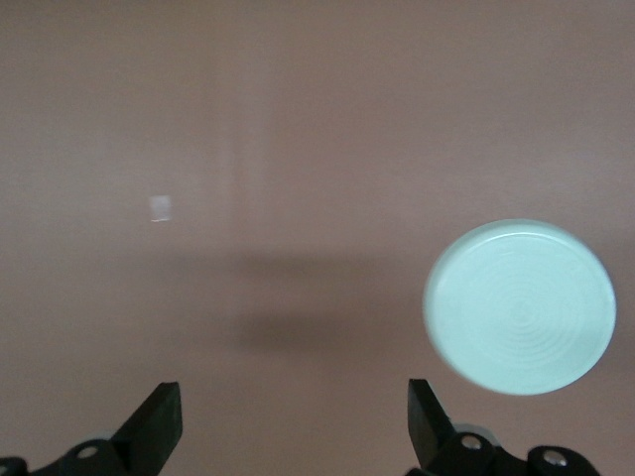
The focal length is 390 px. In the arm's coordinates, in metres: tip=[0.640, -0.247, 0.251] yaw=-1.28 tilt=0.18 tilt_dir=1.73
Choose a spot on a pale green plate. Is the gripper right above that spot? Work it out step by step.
Pale green plate: pixel (519, 297)
Spot straight below the gripper: (354, 284)
Error right in the picture ≈ 0.158 m
Error up in the picture ≈ -0.006 m
Picture right, in the arm's axes = (cos(yaw), sin(yaw)) = (cos(-1.28), sin(-1.28)) = (0.287, -0.958)
Picture up, in the arm's axes = (-sin(yaw), cos(yaw)) = (0.958, 0.287)
Move = error right × picture right + error up × picture up = 0.158 × (0.287, -0.958) + (-0.006) × (0.958, 0.287) = (0.040, -0.153) m
Goal = tip + move = (0.640, -0.247) + (0.040, -0.153) = (0.680, -0.400) m
Length of the move = √(0.040² + (-0.153)²) = 0.158 m
Lined up (within 0.02 m)? 0.158 ≥ 0.02, so no
